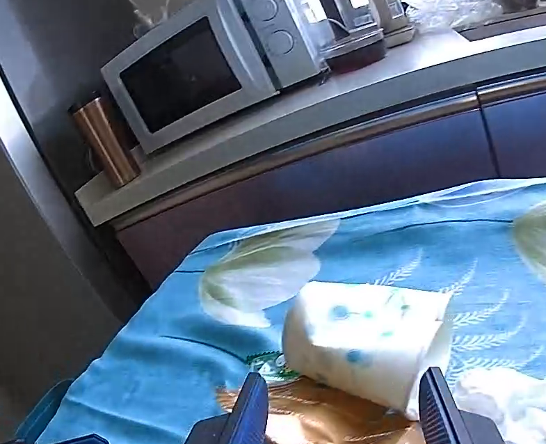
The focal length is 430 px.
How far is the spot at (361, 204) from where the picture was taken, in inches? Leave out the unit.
25.8

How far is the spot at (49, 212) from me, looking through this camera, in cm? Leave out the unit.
76.6

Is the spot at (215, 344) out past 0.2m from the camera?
Yes

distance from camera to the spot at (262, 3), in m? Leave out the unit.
0.732

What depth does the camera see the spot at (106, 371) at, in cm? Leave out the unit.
38.5

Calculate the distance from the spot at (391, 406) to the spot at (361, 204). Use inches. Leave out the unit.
20.0

